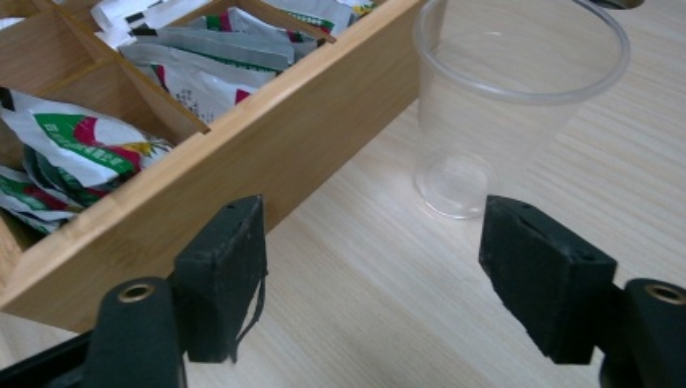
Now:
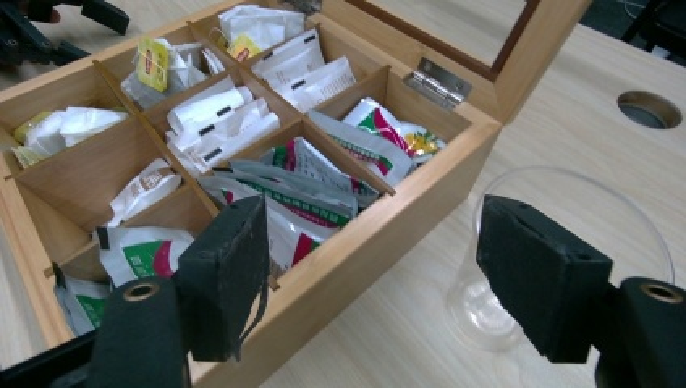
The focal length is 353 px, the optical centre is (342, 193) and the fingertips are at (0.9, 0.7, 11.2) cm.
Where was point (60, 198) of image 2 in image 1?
out of view
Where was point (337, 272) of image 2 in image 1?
[274, 120]
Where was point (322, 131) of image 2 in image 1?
[259, 2]
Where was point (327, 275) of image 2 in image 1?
[263, 118]
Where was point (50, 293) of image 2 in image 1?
out of view
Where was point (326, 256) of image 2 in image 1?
[260, 99]
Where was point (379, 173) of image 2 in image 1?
[320, 30]
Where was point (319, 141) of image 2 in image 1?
[255, 9]
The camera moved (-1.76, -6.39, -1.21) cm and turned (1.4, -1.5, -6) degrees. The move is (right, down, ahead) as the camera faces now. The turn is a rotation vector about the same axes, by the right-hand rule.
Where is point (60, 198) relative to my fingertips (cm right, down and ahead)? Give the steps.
In image 1: out of view, so can't triangulate
Depth ≈ 20.4 cm
Right of the camera ≈ -16.5 cm
Down from the camera ≈ 0.3 cm
Offset = (right, down, depth) - fingertips = (-16.5, 0.3, 20.4) - (0.9, 0.7, 11.2) = (-17.4, -0.4, 9.2) cm
Between the fingers? no
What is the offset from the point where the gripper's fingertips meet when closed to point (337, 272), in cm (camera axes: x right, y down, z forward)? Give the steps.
In image 1: (274, 120)
Lens distortion: small
Without the rotation = (274, 120) rotated by (-1.4, 1.5, 6) degrees = (291, 123)
Shift in y = 123 - 272 = -149 px
Pixels from centre = 123 - 193 = -70 px
Depth = (focal length × move down - pixels from centre × move ahead) / shift = (353 × (-6.39) - (-70) × (-1.21)) / (-149) = (-2255.67 - 84.7) / (-149) = -2340.37 / (-149) = 15.7 cm
Right of the camera = (x - centre x) × depth / focal length = (337 - 342) × 15.7 / 353 = -0.2 cm
Down from the camera = (y - centre y) × depth / focal length = (272 - 193) × 15.7 / 353 = 3.5 cm
Offset = (right, down, depth) - fingertips = (-0.2, 3.5, 15.7) - (0.9, 0.7, 11.2) = (-1.1, 2.8, 4.5) cm
Between the fingers? no
